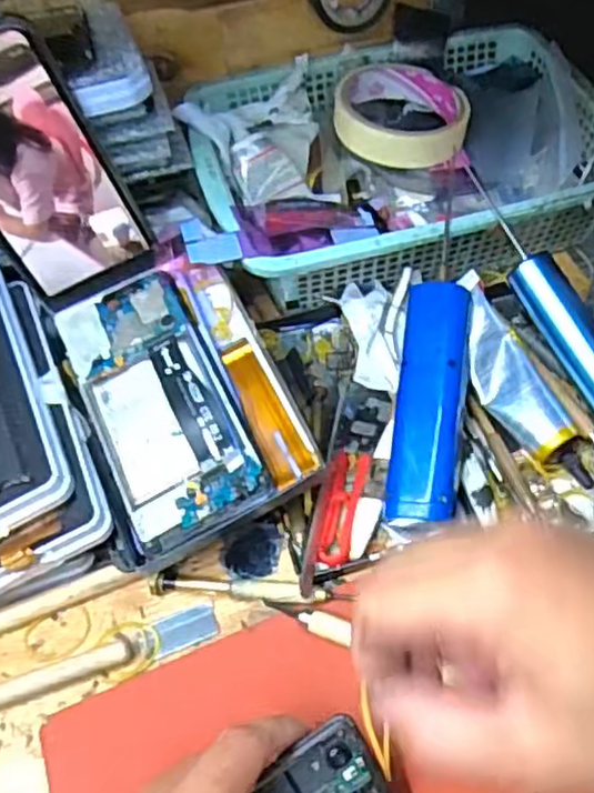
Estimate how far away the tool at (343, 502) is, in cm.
40.1
